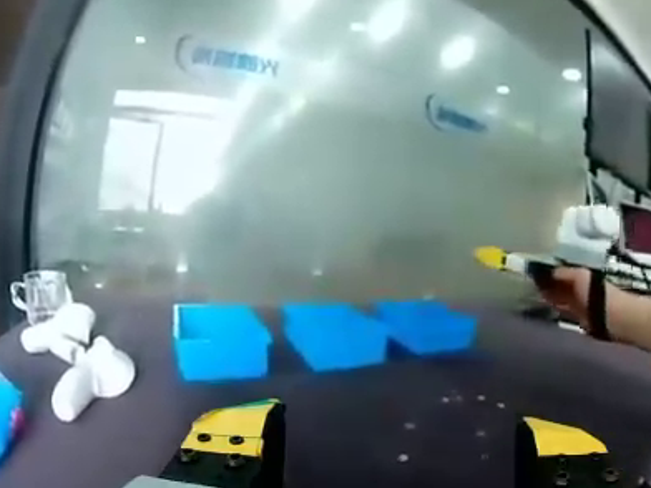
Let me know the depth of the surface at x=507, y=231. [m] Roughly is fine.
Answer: 1.04 m
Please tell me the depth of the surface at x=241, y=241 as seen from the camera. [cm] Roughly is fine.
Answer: 75 cm
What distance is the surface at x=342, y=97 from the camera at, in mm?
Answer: 792 mm
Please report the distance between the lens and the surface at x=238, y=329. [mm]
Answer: 519 mm
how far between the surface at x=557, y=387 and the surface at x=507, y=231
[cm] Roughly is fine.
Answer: 77 cm
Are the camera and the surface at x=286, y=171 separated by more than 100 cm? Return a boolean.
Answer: false
